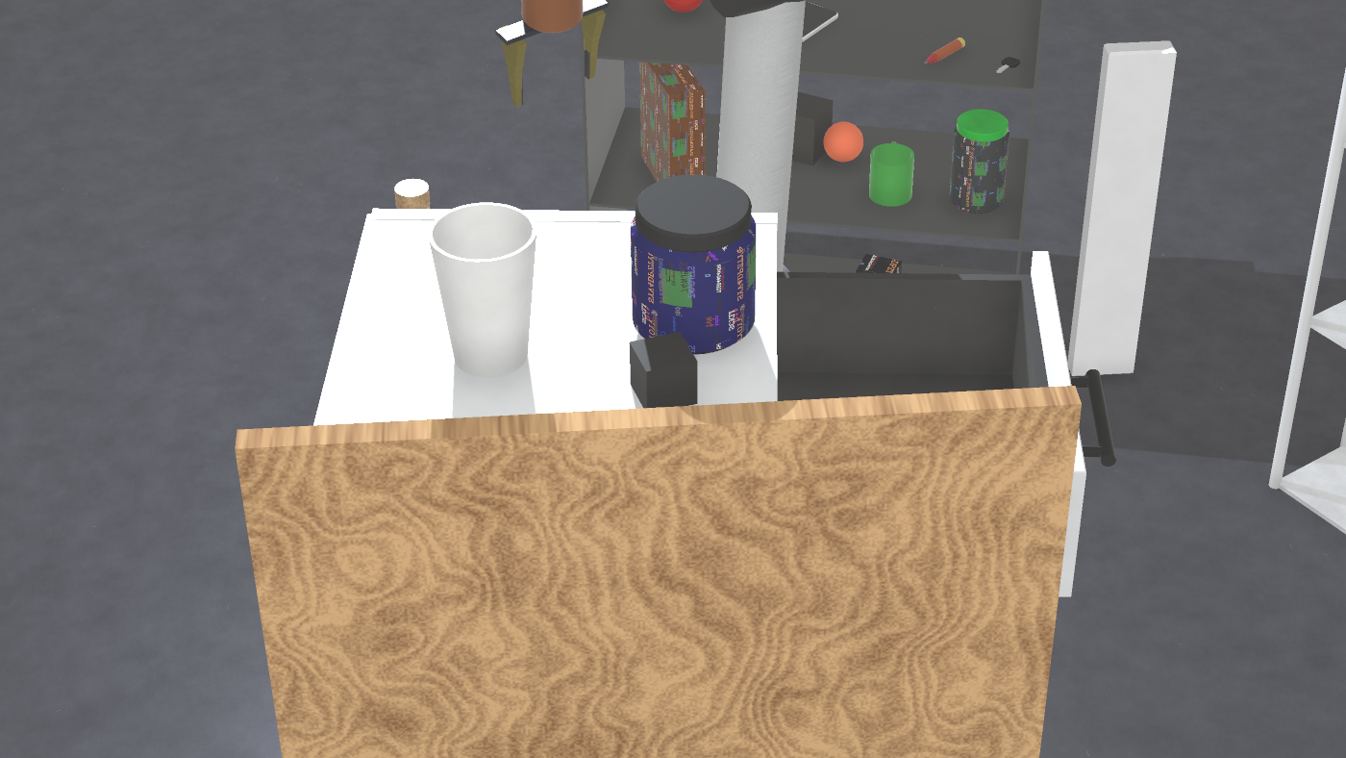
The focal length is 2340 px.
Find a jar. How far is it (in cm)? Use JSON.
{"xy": [694, 262], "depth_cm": 161.2}
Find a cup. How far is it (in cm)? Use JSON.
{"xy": [486, 284], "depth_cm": 158.8}
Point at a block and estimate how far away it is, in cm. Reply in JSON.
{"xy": [663, 371], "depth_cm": 159.3}
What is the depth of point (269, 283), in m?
4.14
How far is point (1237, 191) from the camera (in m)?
4.36
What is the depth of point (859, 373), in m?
1.86
